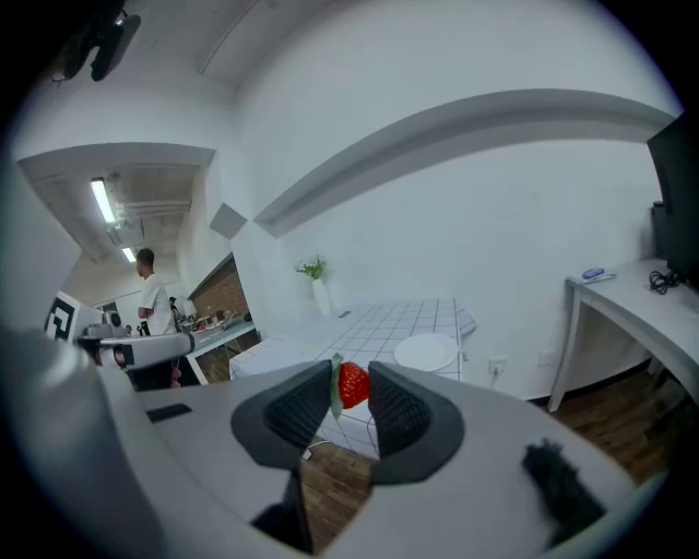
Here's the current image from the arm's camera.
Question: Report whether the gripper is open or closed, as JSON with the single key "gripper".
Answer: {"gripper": "closed"}

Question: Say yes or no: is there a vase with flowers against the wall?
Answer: Yes, there is.

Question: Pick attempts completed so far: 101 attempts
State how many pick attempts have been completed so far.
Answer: So far, 101 pick attempts have been completed.

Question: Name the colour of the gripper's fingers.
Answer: Black

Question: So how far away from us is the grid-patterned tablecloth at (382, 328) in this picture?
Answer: 22.4 in.

